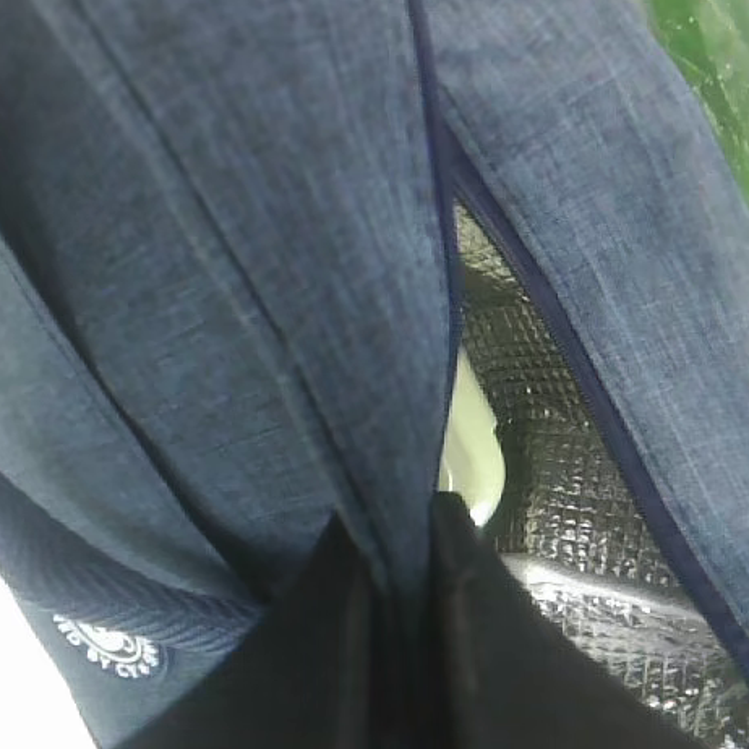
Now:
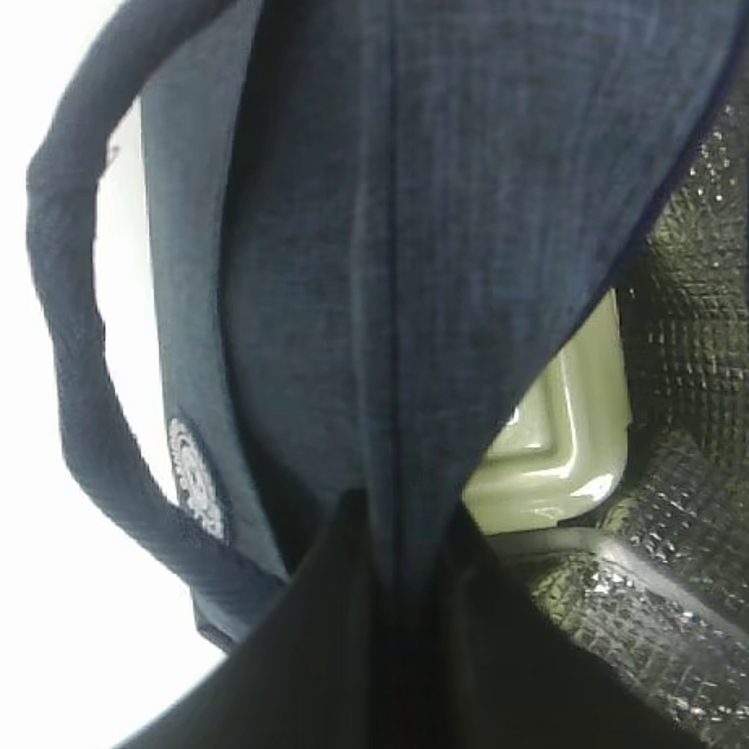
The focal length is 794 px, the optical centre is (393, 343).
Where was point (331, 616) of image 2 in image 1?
on the gripper
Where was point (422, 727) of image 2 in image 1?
on the gripper
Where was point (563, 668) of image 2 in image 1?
on the gripper
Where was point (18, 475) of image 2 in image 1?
out of view
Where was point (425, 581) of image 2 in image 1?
on the gripper
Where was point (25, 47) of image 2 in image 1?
out of view
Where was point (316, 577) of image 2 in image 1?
on the gripper
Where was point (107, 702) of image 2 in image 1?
out of view
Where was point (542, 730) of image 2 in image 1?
on the gripper
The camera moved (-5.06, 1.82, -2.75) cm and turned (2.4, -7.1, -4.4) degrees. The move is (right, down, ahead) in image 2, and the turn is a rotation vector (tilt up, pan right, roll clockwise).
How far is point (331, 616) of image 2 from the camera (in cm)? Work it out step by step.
Same point in image 1: it moves with the camera, so can't triangulate
Depth by eye ≈ 8.3 cm
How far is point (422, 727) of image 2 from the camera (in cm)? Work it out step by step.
Same point in image 1: it moves with the camera, so can't triangulate
Depth by eye ≈ 8.2 cm
